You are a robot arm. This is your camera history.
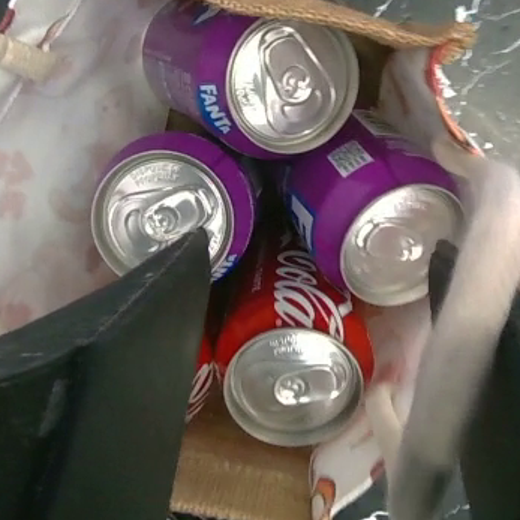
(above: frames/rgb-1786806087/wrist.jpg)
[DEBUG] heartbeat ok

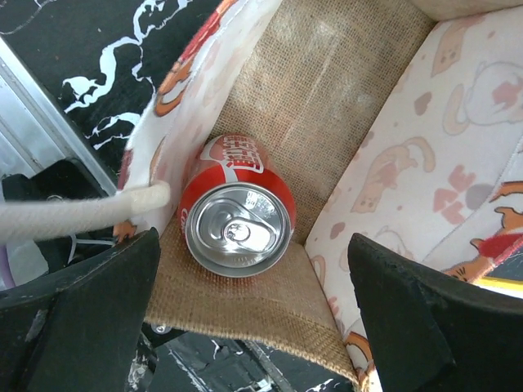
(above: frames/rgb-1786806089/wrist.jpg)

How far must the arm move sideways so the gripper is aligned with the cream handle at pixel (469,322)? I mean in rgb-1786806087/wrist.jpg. Probably 27 millimetres to the right.
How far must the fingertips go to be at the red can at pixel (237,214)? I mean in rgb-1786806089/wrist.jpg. About 17 millimetres straight-line.
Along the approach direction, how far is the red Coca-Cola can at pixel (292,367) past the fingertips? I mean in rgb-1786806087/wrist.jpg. 6 millimetres or so.
